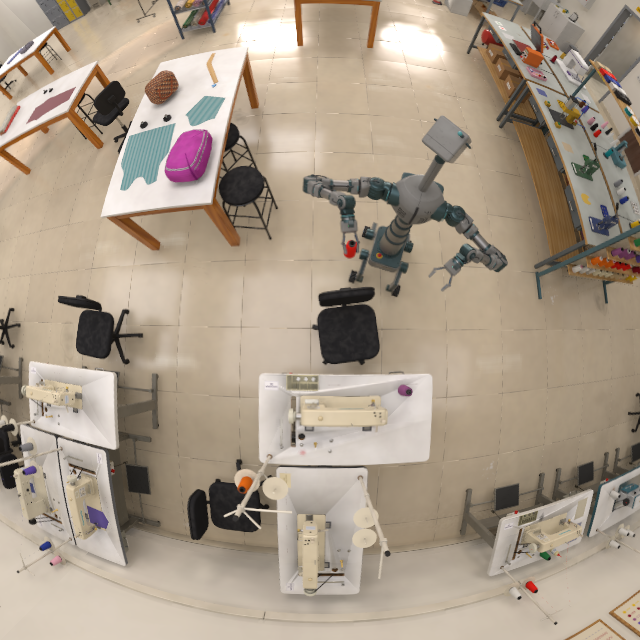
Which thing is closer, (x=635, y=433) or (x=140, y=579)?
(x=140, y=579)

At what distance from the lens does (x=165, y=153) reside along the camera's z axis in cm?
192.9

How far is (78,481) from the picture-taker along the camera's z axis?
1577 mm

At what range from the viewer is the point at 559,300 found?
2.651 meters

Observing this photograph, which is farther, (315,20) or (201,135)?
(315,20)

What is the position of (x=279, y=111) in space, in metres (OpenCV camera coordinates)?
(-0.459, -2.364, 2.946)

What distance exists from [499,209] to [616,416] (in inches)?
117.45

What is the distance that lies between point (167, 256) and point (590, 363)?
4.685 m

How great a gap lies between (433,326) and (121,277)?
3059 millimetres

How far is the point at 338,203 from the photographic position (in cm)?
127.8

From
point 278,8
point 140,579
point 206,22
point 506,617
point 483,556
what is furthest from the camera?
point 278,8

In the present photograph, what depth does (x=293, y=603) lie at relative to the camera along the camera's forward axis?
5.128 ft

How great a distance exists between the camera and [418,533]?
2347 mm

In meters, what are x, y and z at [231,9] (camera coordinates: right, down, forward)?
(-1.585, -5.563, 3.384)

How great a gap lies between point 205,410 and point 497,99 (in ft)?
17.121

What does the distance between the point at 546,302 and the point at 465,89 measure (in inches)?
117.47

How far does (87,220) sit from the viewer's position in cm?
278.5

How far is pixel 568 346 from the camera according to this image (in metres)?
2.583

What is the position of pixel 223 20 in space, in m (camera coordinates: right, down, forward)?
(-1.639, -5.087, 3.319)

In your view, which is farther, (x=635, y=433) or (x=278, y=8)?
(x=278, y=8)

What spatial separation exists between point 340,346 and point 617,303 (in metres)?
3.703

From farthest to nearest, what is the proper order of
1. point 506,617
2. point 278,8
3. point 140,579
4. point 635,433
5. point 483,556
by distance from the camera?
point 278,8, point 635,433, point 483,556, point 140,579, point 506,617

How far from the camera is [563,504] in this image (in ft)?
5.413
